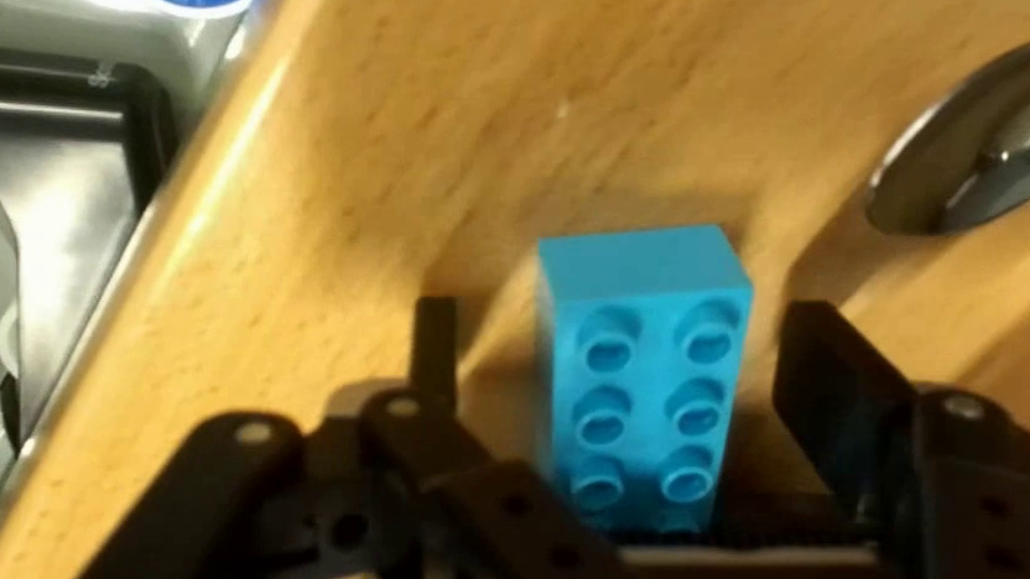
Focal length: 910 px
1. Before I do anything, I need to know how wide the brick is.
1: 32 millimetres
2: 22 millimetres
1
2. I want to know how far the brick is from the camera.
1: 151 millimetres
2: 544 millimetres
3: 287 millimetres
1
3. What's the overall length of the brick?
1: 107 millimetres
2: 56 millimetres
2
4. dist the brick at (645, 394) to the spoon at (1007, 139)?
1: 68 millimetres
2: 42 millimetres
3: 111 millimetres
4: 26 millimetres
1
